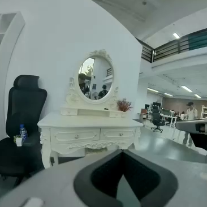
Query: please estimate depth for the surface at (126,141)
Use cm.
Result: 79.5 cm
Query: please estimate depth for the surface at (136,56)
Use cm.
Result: 122.8 cm
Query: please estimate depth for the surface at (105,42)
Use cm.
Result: 105.0 cm
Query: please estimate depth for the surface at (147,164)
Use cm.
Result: 6.0 cm
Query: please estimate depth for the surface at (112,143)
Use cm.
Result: 75.7 cm
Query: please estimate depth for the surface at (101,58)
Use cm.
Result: 106.3 cm
